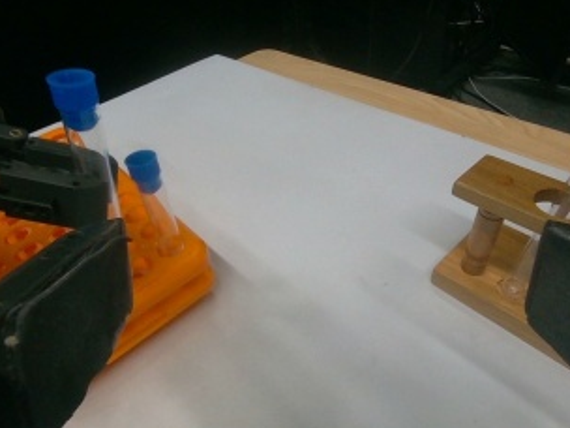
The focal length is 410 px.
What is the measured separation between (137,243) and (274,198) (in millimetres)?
133

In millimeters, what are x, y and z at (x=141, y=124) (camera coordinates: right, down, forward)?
(-169, -105, 479)

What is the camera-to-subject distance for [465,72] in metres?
1.79

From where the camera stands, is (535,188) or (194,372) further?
(194,372)

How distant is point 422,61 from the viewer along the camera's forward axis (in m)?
1.53

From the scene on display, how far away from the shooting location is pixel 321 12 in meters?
1.54

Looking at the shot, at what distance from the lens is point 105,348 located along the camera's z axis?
77 mm

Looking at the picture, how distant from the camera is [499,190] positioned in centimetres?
20.4

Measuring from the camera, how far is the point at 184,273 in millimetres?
241

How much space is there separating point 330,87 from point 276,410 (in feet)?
1.42

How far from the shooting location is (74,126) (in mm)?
157

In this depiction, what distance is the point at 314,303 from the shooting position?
268 mm

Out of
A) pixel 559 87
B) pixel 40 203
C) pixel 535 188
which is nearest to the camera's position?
pixel 40 203

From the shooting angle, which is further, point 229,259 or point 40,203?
point 229,259

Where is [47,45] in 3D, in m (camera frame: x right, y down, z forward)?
(-0.536, -0.380, 0.914)

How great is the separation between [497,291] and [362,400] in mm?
104

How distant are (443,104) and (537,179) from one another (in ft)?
1.01

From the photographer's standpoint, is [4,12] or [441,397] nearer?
[441,397]

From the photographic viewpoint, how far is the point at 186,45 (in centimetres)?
125.2

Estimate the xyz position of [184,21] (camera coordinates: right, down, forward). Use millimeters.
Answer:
(-302, -580, 1222)

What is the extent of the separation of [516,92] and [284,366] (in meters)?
1.87

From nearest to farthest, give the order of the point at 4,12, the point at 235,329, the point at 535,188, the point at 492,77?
the point at 535,188
the point at 235,329
the point at 4,12
the point at 492,77

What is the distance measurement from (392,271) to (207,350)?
0.13m
